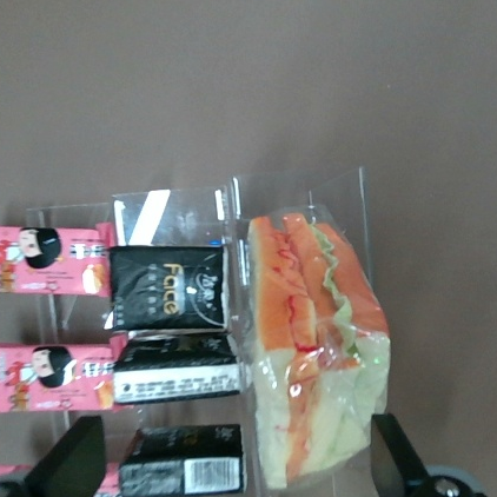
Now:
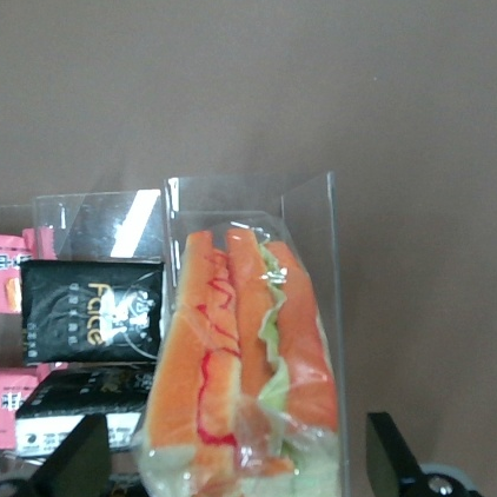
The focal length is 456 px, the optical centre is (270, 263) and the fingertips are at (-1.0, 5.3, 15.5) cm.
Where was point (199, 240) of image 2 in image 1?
[262, 223]
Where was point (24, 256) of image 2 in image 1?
[98, 246]
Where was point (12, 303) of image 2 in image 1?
[90, 286]
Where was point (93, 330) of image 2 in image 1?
[168, 302]
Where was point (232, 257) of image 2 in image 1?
[290, 234]
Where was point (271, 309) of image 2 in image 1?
[329, 268]
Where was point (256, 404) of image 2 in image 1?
[331, 323]
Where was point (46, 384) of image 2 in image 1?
[130, 347]
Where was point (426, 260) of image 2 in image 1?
[434, 253]
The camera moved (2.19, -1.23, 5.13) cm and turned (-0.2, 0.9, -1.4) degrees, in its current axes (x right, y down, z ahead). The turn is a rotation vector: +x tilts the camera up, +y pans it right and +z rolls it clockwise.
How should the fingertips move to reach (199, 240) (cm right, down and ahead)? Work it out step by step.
Match in image 1: (262, 223)
Lens distortion: small
Without the rotation = (262, 223) rotated by (0.2, -0.9, 1.4) degrees = (256, 221)
Disparity in x = 256 − 199 = 57 px
Pixels from centre = 256 − 270 = -14 px
Depth = (focal length × move right − pixels from centre × move ahead) / disparity = (456 × 2.19 − (-14) × 5.13) / 57 = (998.64 − (-71.82)) / 57 = 1070.46 / 57 = 18.8 cm
Right of the camera = (x − centre x) × depth / focal length = (199 − 270) × 18.8 / 456 = -2.9 cm
Down from the camera = (y − centre y) × depth / focal length = (240 − 263) × 18.8 / 456 = -0.9 cm
Offset = (right, down, depth) − fingertips = (-2.9, -0.9, 18.8) − (-1.0, 5.3, 15.5) = (-1.9, -6.2, 3.3) cm
Is that point where the fingertips would close? no
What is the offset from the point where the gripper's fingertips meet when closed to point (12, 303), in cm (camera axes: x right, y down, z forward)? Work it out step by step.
Match in image 1: (90, 286)
Lens distortion: small
Without the rotation = (90, 286) rotated by (0.2, -0.9, 1.4) degrees = (81, 280)
Disparity in x = 81 − 12 = 69 px
Pixels from centre = 81 − 270 = -189 px
Depth = (focal length × move right − pixels from centre × move ahead) / disparity = (456 × 2.19 − (-189) × 5.13) / 69 = (998.64 − (-969.57)) / 69 = 1968.21 / 69 = 28.5 cm
Right of the camera ≈ -16.3 cm
Down from the camera ≈ 2.5 cm
Offset = (right, down, depth) − fingertips = (-16.3, 2.5, 28.5) − (-1.0, 5.3, 15.5) = (-15.3, -2.8, 13.0) cm
Is that point where the fingertips would close? no
